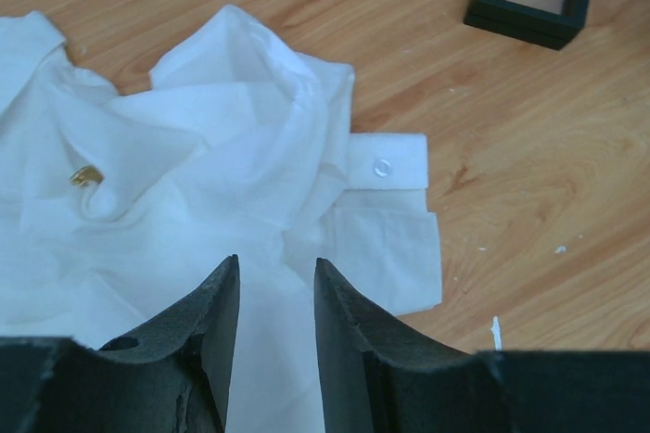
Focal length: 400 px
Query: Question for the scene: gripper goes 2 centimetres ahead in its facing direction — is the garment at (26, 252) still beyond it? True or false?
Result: True
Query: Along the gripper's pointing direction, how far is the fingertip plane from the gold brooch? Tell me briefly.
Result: Approximately 7.8 centimetres.
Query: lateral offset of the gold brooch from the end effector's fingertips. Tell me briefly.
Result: Just about 10.7 centimetres left.
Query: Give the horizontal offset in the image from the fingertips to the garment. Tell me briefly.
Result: 13.5 centimetres left, more or less.
